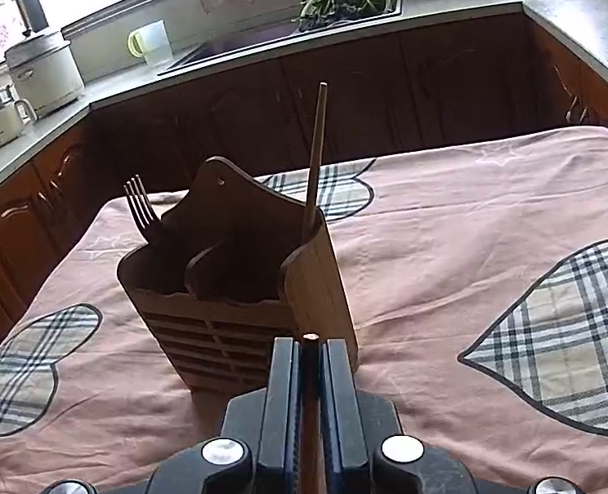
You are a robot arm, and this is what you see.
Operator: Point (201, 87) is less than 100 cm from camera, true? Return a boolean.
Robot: false
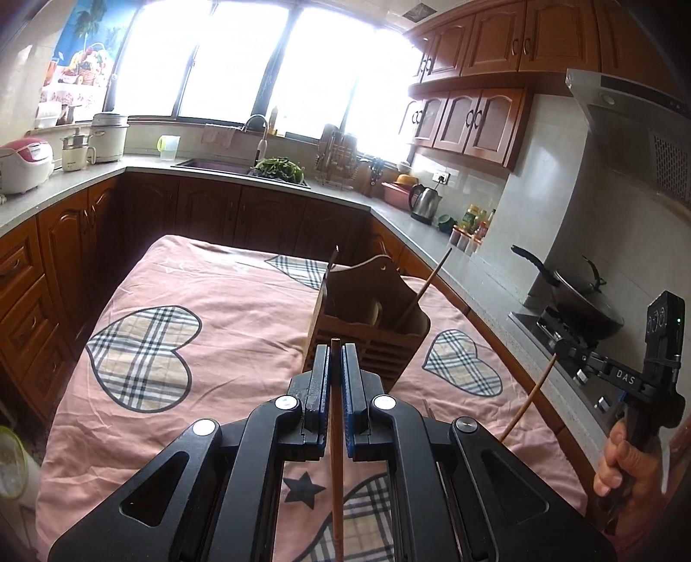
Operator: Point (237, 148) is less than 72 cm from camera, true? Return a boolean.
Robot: false
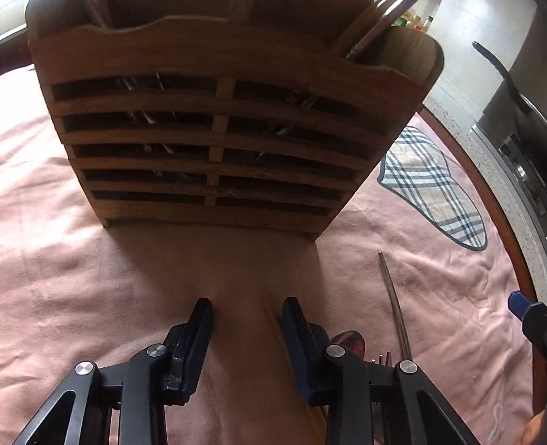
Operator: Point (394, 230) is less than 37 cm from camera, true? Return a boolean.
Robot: true
